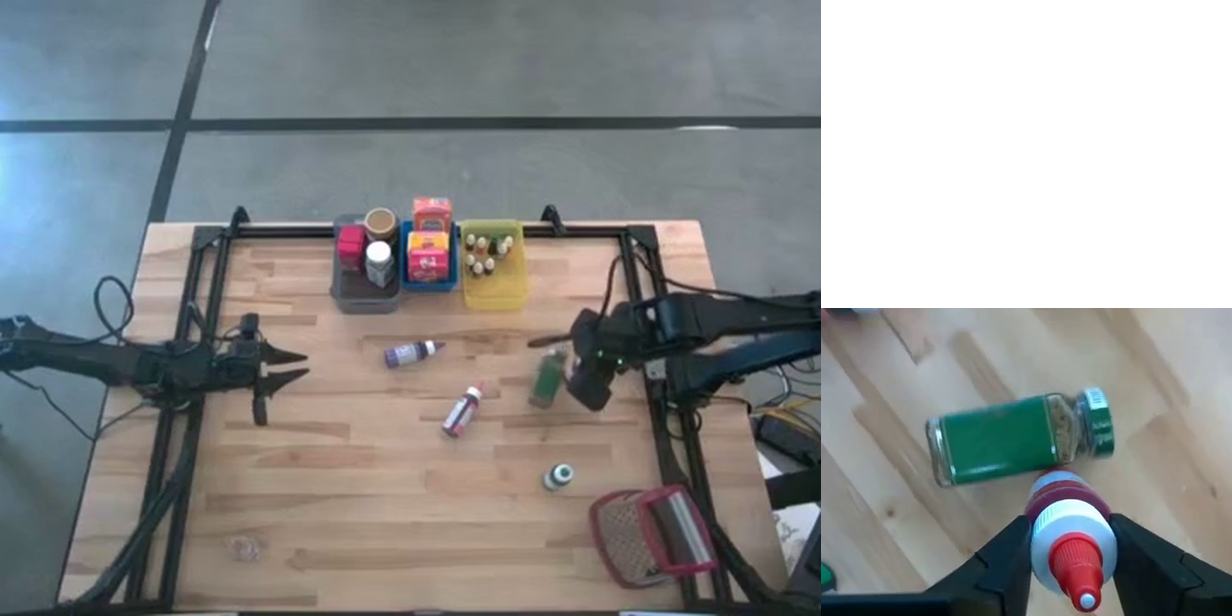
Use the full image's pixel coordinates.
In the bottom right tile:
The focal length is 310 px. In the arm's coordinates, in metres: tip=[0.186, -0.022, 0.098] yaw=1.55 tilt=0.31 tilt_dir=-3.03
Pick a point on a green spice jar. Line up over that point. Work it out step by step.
Green spice jar: pixel (1011, 437)
Spot straight below the gripper: (1075, 532)
Offset right in the picture: about -0.033 m
Offset up in the picture: about 0.038 m
Picture right, in the arm's axes = (cos(yaw), sin(yaw)) = (cos(1.55), sin(1.55)) = (0.021, 1.000)
Picture up, in the arm's axes = (-sin(yaw), cos(yaw)) = (-1.000, 0.021)
Move = offset right * picture right + offset up * picture up = -0.033 * (0.021, 1.000) + 0.038 * (-1.000, 0.021) = (-0.039, -0.032) m
New position = tip + move = (0.186, -0.022) + (-0.039, -0.032) = (0.147, -0.054) m
Distance to move = sqrt((-0.039)^2 + (-0.032)^2) = 0.050 m
Already lined up (within 0.02 m)? 0.050 >= 0.02, so no
